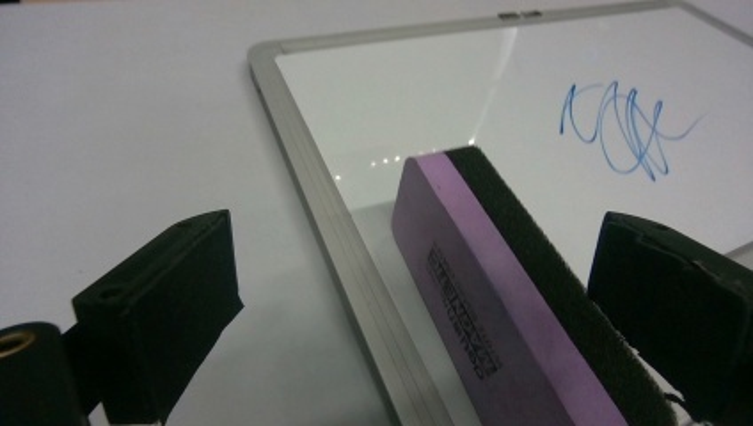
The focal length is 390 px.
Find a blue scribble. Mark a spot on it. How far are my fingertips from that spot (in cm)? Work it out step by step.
Where the fingertips would meet: pixel (409, 238), depth: about 11.4 cm
Blue scribble: pixel (636, 123), depth: about 26.0 cm
Forward = object depth - fingertip depth = 26.0 - 11.4 = 14.6 cm
Right of the fingertips: about 16.7 cm
Down from the fingertips: about -6.9 cm
Total distance = sqrt(forward^2 + right^2 + down^2) = sqrt(14.6^2 + 16.7^2 + (-6.9)^2) = 23.2 cm
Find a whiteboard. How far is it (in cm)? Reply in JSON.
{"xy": [597, 94], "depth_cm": 27.7}
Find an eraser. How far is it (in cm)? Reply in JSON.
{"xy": [549, 370], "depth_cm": 10.0}
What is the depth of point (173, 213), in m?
0.188
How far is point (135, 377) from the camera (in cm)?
6.2
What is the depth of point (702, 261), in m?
0.067
